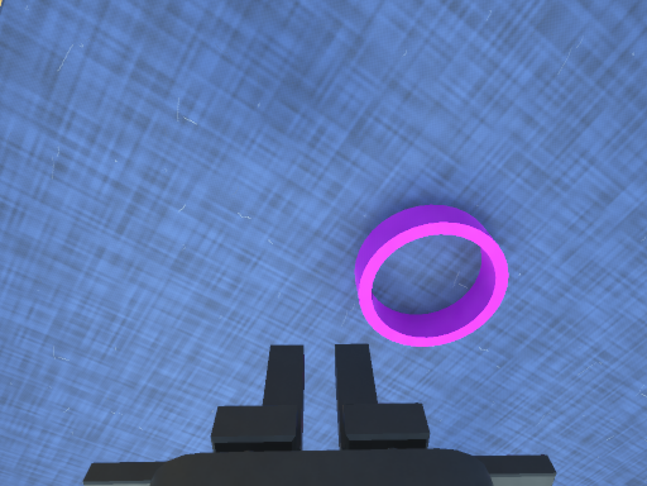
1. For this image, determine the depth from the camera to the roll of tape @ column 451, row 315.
301 millimetres.
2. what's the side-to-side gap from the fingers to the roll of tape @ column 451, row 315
Right 90 millimetres.
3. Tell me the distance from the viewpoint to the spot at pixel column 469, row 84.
238 millimetres.
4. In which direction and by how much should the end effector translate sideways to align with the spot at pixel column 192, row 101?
Left 66 millimetres.
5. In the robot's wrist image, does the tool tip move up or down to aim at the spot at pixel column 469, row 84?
Up.
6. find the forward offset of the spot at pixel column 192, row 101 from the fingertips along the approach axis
125 millimetres.
